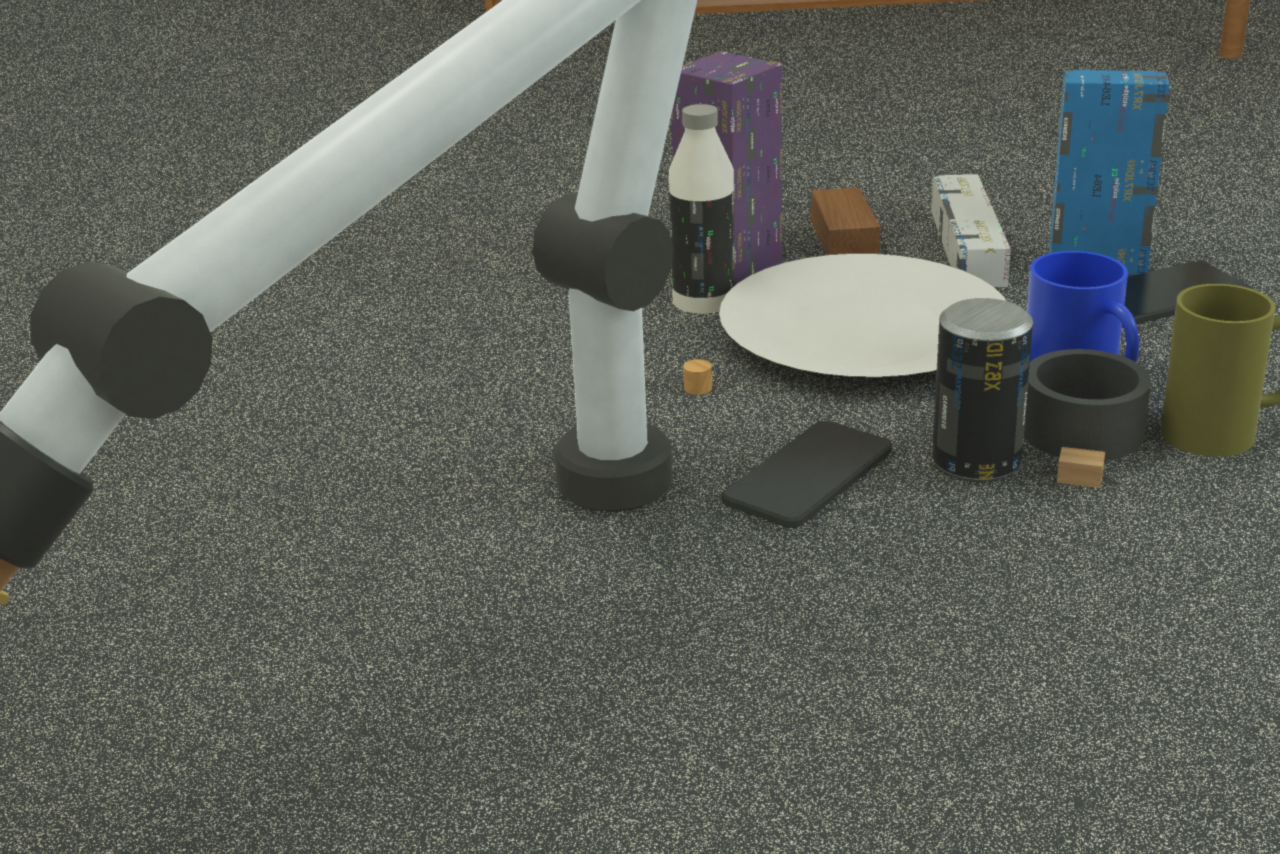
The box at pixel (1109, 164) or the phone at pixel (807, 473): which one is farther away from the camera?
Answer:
the box
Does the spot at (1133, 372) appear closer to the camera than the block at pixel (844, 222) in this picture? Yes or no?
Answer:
yes
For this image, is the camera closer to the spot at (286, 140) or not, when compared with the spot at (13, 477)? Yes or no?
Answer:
no
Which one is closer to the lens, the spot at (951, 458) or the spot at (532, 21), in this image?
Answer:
the spot at (532, 21)
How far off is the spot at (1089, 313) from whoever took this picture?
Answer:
4.4 ft
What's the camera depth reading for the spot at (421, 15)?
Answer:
8.0 ft
